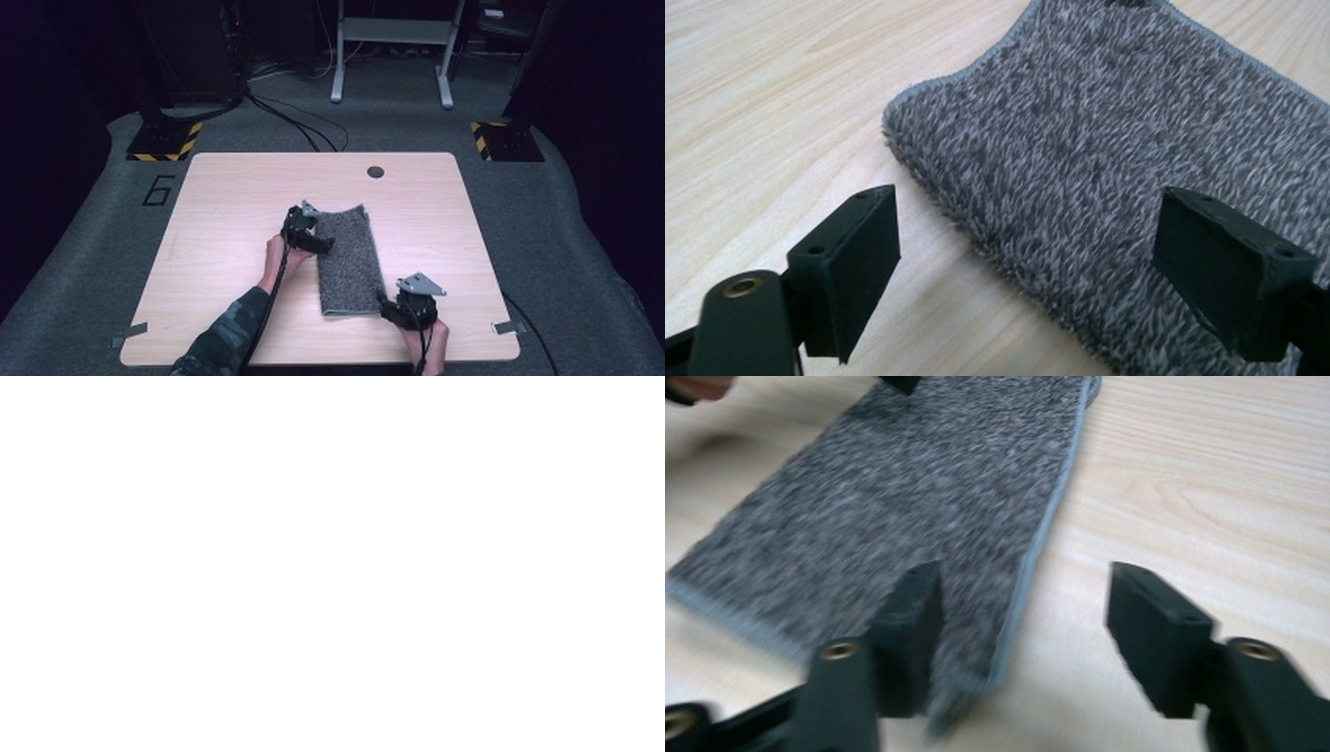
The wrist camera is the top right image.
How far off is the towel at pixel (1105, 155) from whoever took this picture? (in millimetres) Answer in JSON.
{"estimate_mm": 132}
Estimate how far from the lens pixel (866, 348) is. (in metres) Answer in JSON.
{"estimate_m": 0.111}
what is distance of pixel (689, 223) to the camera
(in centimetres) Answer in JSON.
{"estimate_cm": 13.0}
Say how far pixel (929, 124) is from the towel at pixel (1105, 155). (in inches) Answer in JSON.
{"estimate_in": 2.7}
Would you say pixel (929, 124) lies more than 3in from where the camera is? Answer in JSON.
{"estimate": true}
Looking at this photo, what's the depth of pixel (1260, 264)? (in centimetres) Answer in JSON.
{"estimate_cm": 6.3}
